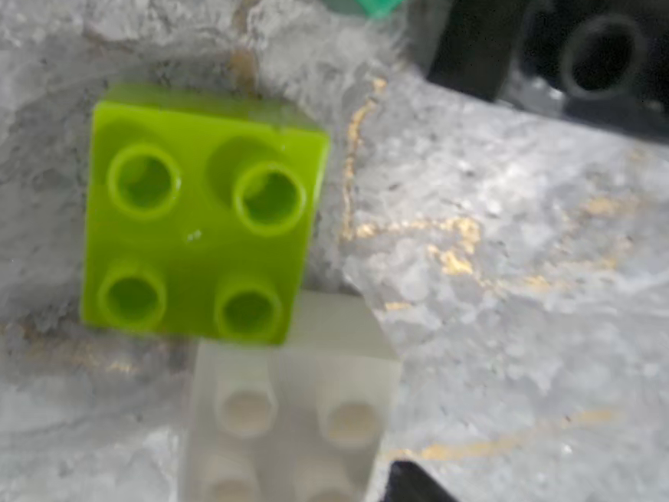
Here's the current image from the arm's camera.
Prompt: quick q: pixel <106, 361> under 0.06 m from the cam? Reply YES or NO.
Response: NO

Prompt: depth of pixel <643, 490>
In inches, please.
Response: 5.5 in

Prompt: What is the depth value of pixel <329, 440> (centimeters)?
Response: 8.7 cm

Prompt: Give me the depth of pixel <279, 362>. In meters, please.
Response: 0.081 m

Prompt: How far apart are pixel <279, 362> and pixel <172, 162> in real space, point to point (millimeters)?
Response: 34 mm

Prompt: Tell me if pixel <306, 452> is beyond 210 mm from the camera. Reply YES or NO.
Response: NO

